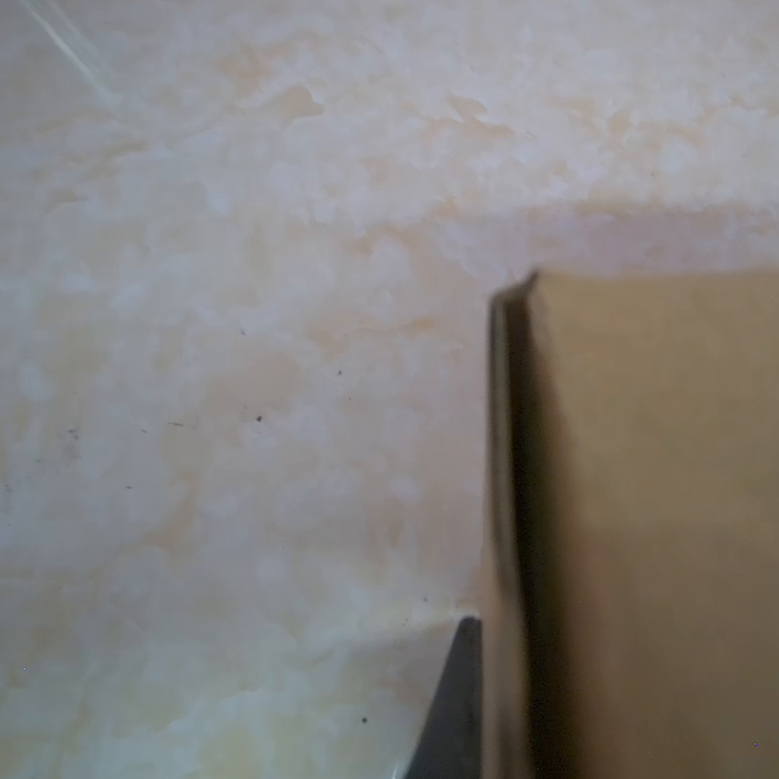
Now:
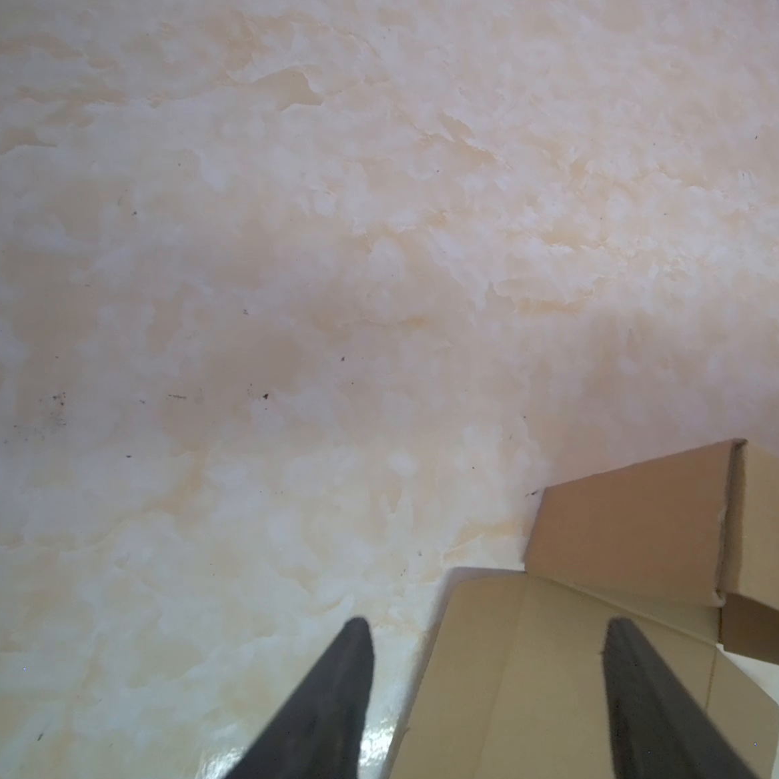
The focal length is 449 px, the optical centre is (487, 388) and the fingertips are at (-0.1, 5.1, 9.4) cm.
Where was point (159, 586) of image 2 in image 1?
[147, 626]
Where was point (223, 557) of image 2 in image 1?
[210, 597]
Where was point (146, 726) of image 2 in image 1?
out of view
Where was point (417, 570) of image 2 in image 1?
[421, 619]
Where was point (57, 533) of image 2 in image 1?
[62, 566]
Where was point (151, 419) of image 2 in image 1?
[151, 449]
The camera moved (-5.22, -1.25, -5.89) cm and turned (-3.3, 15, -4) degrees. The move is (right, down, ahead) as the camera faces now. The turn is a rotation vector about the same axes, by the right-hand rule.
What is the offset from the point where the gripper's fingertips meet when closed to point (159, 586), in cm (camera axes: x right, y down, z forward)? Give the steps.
Same point in image 1: (147, 626)
Lens distortion: small
Without the rotation = (147, 626) rotated by (3.3, -15, 4) degrees = (-95, 623)
Shift in x = -95 - 159 = -254 px
Pixels from centre = -95 - 487 = -582 px
Depth = (focal length × move right - pixels from centre × move ahead) / shift = (449 × (-5.22) - (-582) × (-5.89)) / (-254) = (-2343.78 - 3427.98) / (-254) = -5771.76 / (-254) = 22.7 cm
Right of the camera ≈ -16.6 cm
Down from the camera ≈ 9.4 cm
From the fingertips = (right, down, depth) - fingertips = (-16.6, 9.4, 22.7) - (-0.1, 5.1, 9.4) = (-16.5, 4.3, 13.3) cm
Would the fingertips close on that exact spot? no
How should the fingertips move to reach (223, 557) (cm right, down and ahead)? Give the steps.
Same point in image 1: (210, 597)
Lens distortion: small
Without the rotation = (210, 597) rotated by (3.3, -15, 4) degrees = (5, 584)
Shift in x = 5 - 223 = -218 px
Pixels from centre = 5 - 487 = -482 px
Depth = (focal length × move right - pixels from centre × move ahead) / shift = (449 × (-5.22) - (-482) × (-5.89)) / (-218) = (-2343.78 - 2838.98) / (-218) = -5182.76 / (-218) = 23.8 cm
Right of the camera ≈ -14.0 cm
Down from the camera ≈ 8.4 cm
From the fingertips = (right, down, depth) - fingertips = (-14.0, 8.4, 23.8) - (-0.1, 5.1, 9.4) = (-13.9, 3.3, 14.4) cm
Would the fingertips close on that exact spot? no
